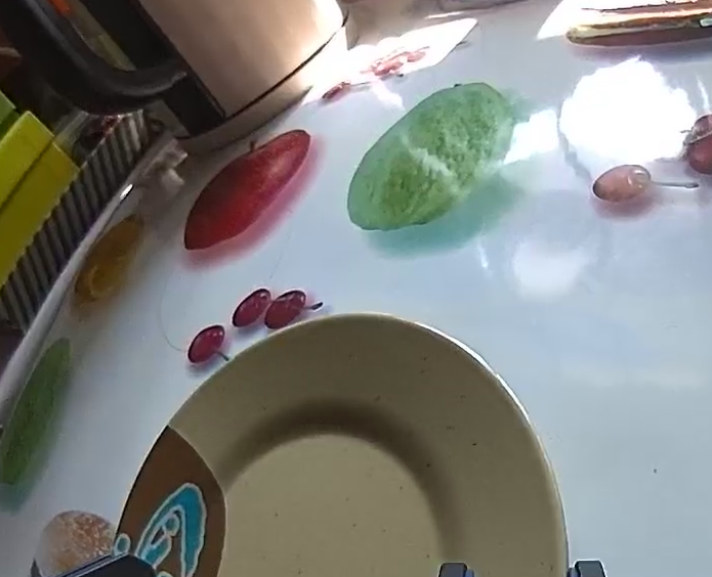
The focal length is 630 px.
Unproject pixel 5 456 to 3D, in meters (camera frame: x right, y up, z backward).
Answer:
(-0.220, -0.086, -0.334)

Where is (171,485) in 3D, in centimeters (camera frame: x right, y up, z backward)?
(-6.0, -5.8, -18.5)

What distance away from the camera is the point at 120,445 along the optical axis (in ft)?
0.852

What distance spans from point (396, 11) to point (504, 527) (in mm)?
367

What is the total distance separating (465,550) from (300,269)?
15.3 centimetres

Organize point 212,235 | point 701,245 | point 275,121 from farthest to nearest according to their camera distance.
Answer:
point 275,121, point 212,235, point 701,245

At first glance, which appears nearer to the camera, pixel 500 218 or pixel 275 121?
pixel 500 218

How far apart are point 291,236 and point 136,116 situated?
0.307m

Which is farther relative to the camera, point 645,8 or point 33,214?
point 33,214

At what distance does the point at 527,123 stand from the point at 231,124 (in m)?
0.203

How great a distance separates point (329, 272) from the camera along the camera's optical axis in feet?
0.801

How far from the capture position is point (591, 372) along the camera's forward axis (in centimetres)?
15.5

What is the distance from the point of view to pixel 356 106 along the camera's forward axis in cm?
32.6

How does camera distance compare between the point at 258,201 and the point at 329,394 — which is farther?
the point at 258,201

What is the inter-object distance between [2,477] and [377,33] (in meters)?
0.350

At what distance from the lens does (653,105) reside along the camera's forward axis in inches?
8.26

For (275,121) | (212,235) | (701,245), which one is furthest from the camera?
(275,121)

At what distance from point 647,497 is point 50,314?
0.436 metres

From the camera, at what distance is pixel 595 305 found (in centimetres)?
16.8

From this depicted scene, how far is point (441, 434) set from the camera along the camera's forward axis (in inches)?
5.59

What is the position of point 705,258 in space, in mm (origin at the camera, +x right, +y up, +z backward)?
(96, 12, -158)

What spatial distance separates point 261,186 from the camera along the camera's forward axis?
1.059 feet

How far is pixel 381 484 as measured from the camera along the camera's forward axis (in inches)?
5.87
